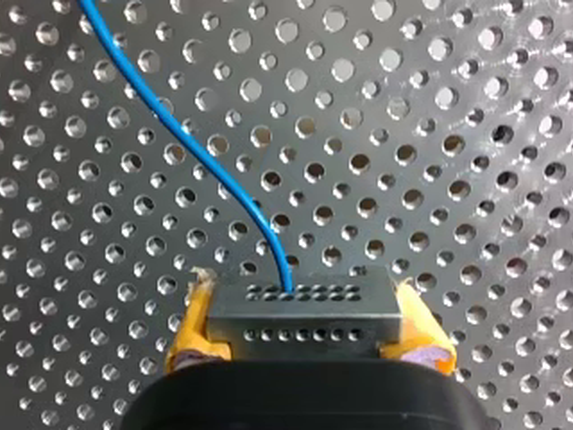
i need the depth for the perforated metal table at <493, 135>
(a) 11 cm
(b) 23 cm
(b)
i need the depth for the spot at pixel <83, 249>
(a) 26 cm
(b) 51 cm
(a)
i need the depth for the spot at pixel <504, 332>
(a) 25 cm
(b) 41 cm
(a)
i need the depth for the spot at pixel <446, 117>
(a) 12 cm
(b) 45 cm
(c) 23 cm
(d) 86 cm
(c)
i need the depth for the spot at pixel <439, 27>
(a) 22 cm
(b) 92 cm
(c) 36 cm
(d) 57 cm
(a)
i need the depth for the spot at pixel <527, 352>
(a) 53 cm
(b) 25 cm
(b)
